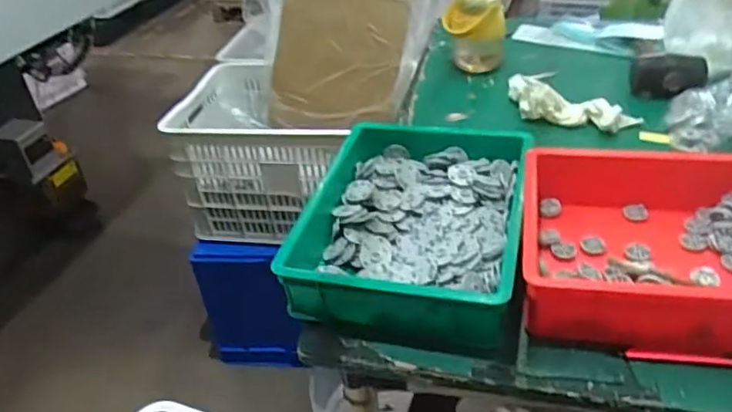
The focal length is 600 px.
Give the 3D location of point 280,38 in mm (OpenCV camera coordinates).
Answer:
(-246, -482, 1745)

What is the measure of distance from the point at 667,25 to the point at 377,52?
724mm

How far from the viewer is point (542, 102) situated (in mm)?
1107

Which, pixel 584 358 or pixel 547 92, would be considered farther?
pixel 547 92

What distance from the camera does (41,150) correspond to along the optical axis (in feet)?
7.417

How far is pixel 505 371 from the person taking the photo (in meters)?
0.655

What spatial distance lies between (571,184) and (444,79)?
50.4 centimetres

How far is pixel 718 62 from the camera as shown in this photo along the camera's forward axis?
124.1 centimetres

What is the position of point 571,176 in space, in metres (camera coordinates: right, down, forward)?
(0.304, -0.044, 0.893)

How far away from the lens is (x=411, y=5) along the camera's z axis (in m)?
1.642

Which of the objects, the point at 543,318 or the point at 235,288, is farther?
the point at 235,288

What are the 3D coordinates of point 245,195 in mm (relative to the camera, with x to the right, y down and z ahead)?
(-299, -26, 1499)

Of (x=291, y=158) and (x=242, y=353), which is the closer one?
(x=291, y=158)

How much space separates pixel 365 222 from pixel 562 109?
0.490 metres

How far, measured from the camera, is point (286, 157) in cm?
142.1

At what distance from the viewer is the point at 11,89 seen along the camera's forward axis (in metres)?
2.400

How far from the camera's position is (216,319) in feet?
5.706

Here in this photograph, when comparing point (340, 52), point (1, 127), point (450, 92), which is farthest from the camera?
point (1, 127)

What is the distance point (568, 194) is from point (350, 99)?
914 mm

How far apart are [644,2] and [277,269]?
6.011 ft

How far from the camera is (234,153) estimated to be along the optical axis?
1.446 meters

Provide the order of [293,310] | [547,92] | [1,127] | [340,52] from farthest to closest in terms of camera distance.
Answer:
1. [1,127]
2. [340,52]
3. [547,92]
4. [293,310]

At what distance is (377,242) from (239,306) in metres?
1.021
